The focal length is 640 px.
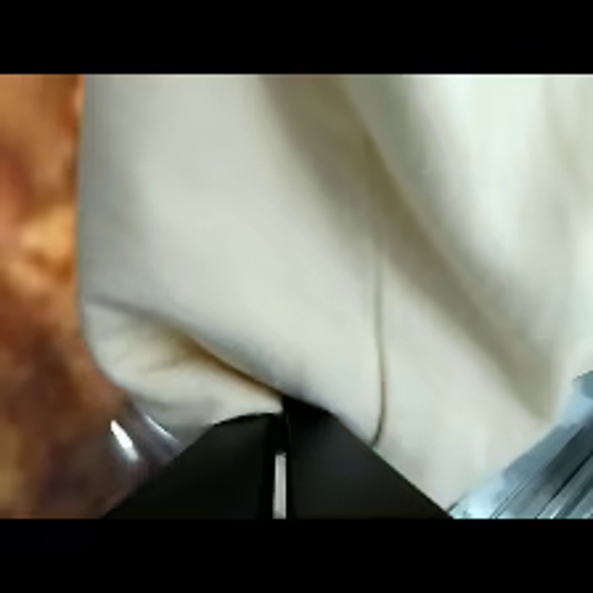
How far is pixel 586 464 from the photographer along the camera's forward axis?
371 mm

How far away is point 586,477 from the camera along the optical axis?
1.233 ft

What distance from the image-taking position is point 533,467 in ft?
1.08

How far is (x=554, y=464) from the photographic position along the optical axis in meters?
0.35

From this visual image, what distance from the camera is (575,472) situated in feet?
1.22

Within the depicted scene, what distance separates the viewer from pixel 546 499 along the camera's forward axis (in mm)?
361
